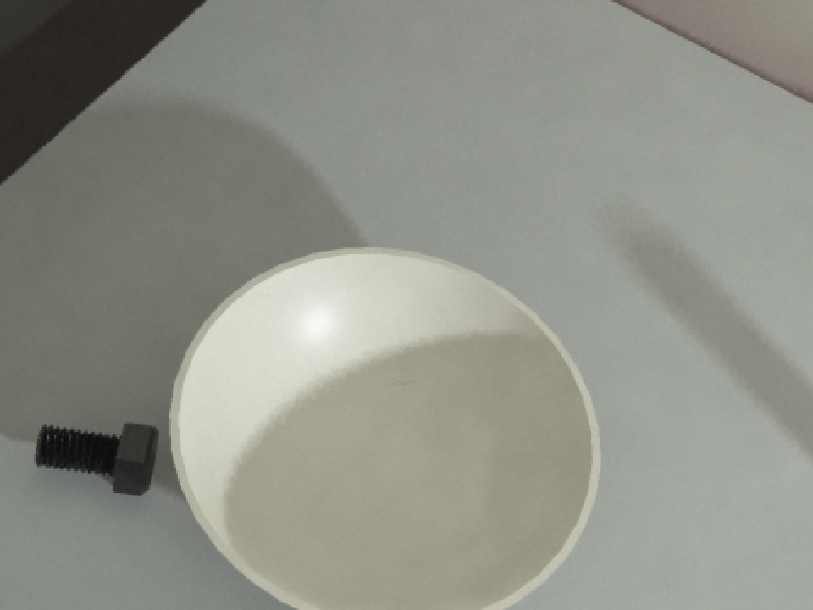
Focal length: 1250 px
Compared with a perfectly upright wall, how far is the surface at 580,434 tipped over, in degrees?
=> 22 deg.
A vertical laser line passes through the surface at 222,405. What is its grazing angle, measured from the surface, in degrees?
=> 39 deg.
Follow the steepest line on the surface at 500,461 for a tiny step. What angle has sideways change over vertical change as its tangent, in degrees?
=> 52 deg.
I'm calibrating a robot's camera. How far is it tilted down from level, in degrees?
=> 54 deg.
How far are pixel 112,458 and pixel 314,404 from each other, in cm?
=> 8.2cm.
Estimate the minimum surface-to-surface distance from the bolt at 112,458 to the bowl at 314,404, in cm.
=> 1.5cm.
